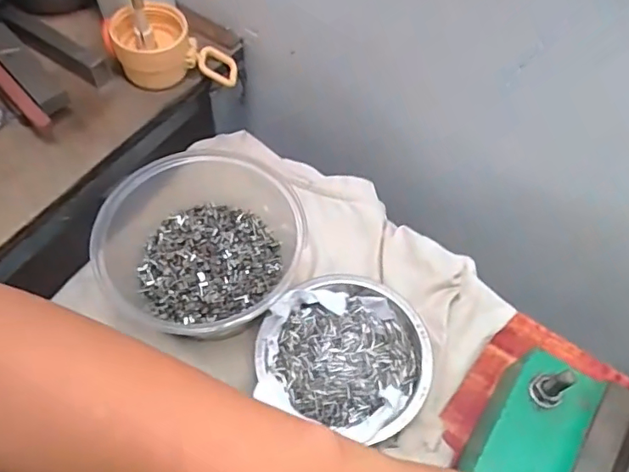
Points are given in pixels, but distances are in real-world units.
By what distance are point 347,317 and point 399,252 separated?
73mm

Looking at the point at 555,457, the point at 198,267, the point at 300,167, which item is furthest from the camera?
the point at 300,167

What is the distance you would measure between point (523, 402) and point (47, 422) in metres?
0.280

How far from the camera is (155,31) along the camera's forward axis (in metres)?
0.469

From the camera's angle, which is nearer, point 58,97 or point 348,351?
point 348,351

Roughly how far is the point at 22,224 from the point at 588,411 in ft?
1.387

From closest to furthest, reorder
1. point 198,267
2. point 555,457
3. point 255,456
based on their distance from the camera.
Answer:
point 255,456 < point 555,457 < point 198,267

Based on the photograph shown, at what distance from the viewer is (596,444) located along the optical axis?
32.2 cm

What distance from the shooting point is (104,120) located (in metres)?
0.464

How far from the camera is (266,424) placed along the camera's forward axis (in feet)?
0.665

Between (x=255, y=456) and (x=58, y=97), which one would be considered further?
(x=58, y=97)

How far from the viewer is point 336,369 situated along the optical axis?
1.285 ft

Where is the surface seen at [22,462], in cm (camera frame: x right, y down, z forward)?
(-11.1, 8.6, 20.0)

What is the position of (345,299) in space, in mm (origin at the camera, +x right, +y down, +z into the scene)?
(24, 50, 419)

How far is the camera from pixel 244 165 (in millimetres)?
401

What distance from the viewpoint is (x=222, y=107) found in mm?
550

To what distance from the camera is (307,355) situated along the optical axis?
39.5 centimetres

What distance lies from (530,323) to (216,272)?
0.838 ft

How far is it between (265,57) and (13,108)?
231 mm

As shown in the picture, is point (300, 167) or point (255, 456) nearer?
point (255, 456)

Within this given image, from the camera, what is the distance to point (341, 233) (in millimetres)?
455

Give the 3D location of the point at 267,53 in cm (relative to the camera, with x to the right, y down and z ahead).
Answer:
(-4.6, -18.1, 52.4)

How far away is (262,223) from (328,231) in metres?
0.063
